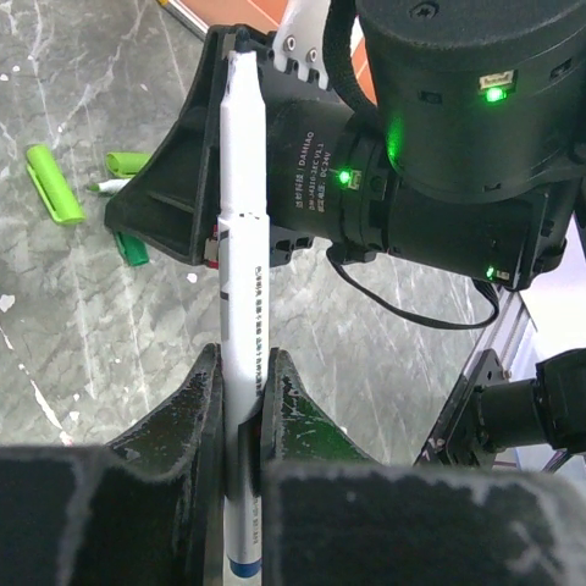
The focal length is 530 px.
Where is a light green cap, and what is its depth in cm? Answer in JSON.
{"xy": [45, 173], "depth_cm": 26.1}
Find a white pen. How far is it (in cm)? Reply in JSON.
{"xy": [243, 222], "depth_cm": 10.6}
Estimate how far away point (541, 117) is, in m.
0.129
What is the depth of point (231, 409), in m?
0.109
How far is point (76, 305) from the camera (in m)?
0.262
